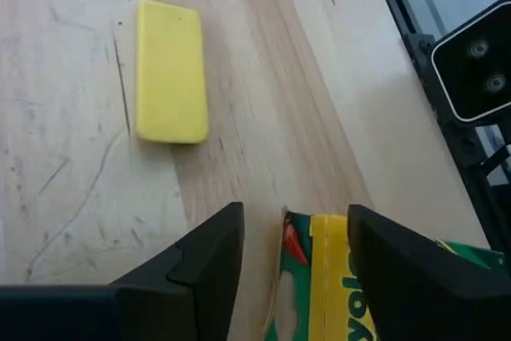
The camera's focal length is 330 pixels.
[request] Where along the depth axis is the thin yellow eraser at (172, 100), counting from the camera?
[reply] 104 millimetres.
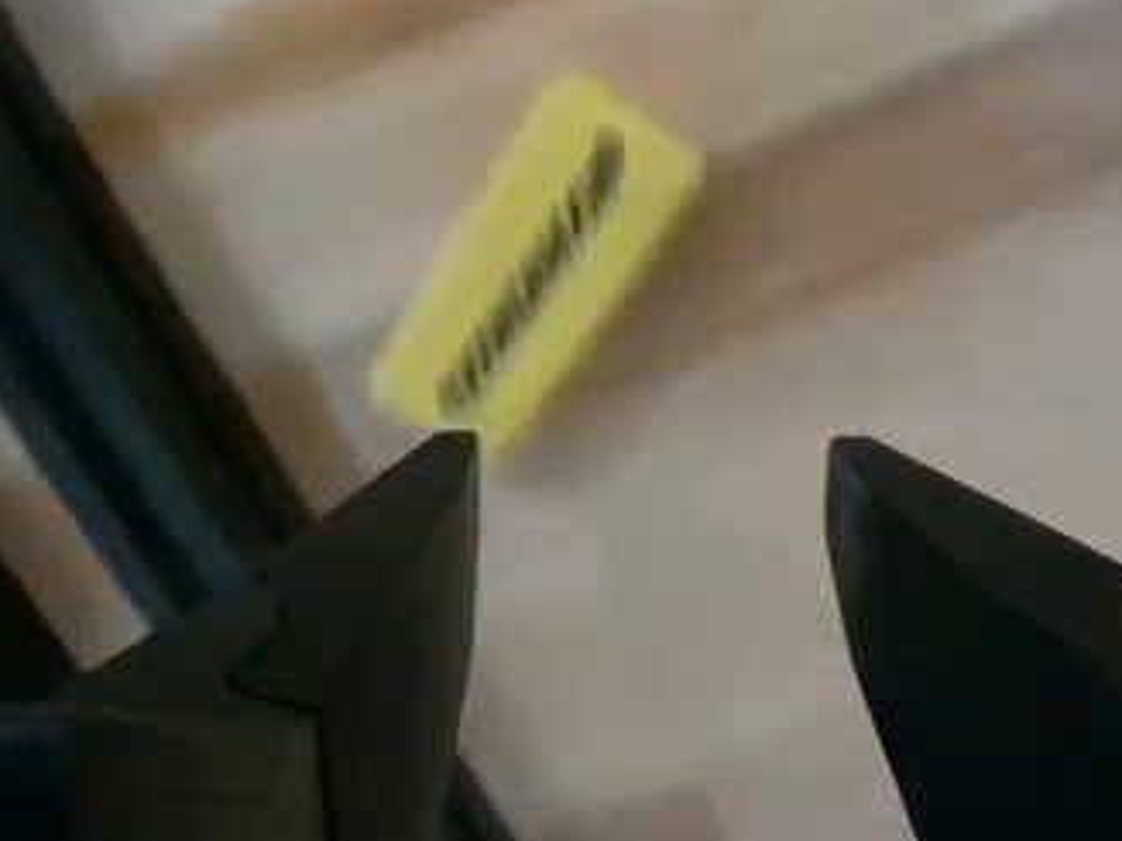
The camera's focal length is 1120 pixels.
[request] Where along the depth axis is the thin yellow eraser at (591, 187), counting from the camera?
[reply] 142 millimetres.
